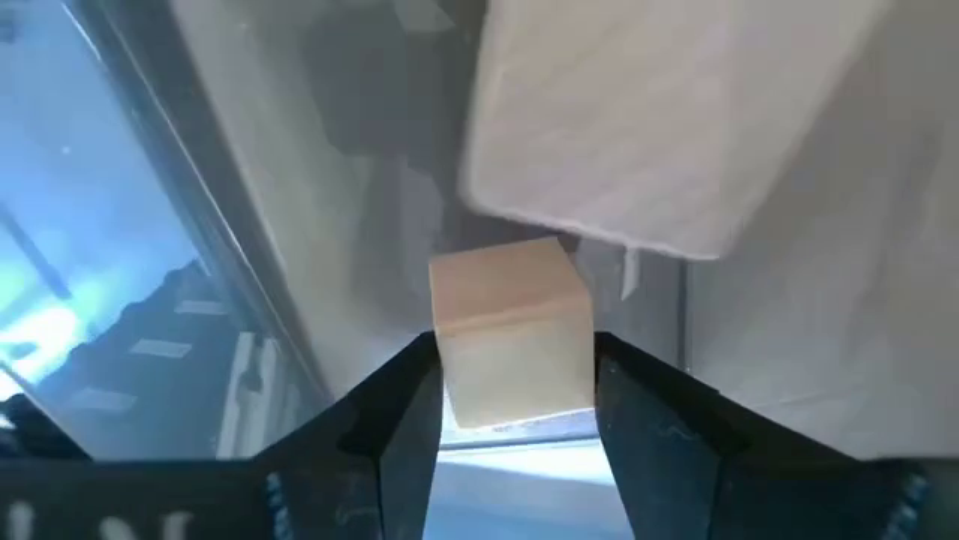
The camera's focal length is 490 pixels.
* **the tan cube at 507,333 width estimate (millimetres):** 30
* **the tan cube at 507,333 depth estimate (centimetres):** 9
